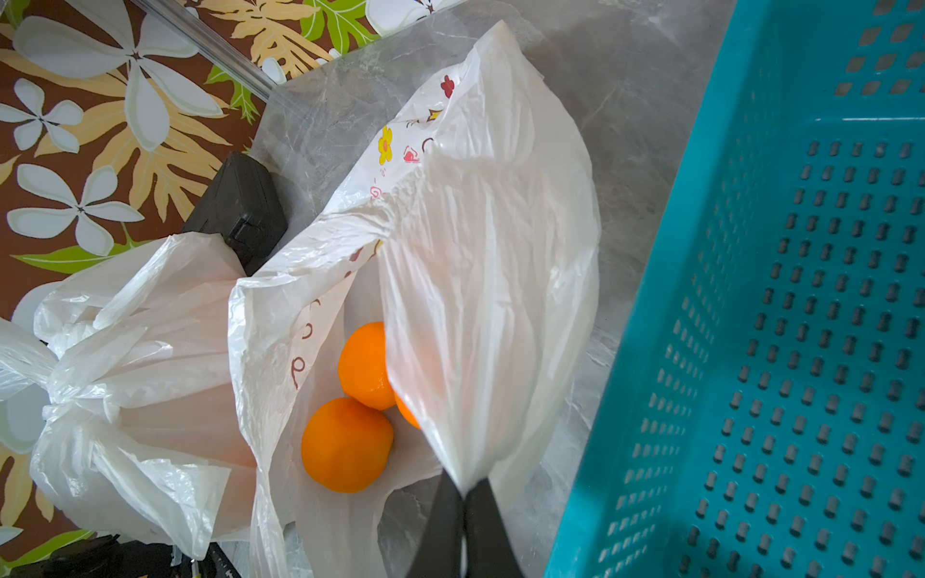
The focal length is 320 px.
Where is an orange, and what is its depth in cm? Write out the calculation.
Position in the image: (348, 436)
Opposite edges: (306, 427), (385, 465)
Apparent size = √((385 − 306)² + (465 − 427)²) = 88 px
Real size ≈ 7.3 cm
Distance from the camera = focal length × real size ÷ apparent size = 320 × 7.3 ÷ 88 = 26.5 cm
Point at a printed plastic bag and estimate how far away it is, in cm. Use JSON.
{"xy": [142, 458], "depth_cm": 24.3}
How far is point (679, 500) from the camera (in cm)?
18.9
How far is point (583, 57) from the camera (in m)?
0.31
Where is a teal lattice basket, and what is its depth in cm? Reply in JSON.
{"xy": [753, 466], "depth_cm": 17.7}
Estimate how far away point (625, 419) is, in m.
0.13
